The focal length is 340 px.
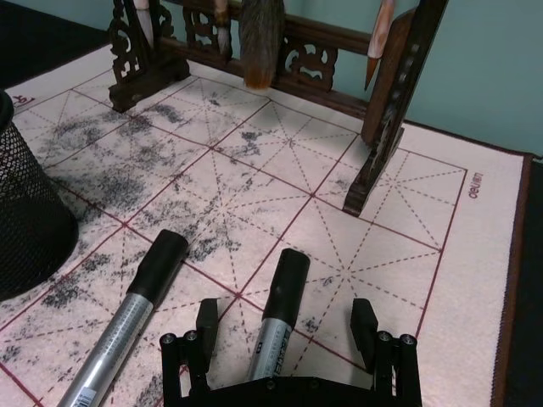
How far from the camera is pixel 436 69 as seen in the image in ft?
0.995

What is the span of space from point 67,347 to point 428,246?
23.0 centimetres

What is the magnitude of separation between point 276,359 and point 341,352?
4.0cm

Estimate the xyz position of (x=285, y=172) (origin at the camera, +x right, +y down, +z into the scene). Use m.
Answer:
(0.013, -0.026, 0.278)

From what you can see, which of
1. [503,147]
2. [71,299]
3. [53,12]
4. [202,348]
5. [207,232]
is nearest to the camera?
[202,348]

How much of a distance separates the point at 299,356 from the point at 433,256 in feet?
0.375

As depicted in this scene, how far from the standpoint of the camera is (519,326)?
19.0 cm

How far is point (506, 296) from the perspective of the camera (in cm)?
20.2

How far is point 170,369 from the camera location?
12.5 centimetres

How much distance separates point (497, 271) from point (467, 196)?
0.069 metres

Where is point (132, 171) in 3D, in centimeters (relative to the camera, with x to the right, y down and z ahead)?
(-11.3, -2.7, 27.5)

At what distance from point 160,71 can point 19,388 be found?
0.298m

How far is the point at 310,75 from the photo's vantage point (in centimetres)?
25.8

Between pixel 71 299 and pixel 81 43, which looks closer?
pixel 71 299

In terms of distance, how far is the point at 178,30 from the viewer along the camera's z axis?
0.386 metres

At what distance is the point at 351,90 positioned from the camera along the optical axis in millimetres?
342

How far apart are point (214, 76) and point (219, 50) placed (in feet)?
0.346

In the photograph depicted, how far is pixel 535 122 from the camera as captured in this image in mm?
292

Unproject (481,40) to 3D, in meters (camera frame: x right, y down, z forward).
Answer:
(0.176, -0.136, 0.275)

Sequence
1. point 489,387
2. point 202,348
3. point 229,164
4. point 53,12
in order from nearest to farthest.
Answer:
point 202,348
point 489,387
point 229,164
point 53,12

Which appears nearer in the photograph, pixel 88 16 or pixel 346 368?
pixel 346 368

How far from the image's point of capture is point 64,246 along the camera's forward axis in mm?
216

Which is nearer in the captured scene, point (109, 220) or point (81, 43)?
point (109, 220)
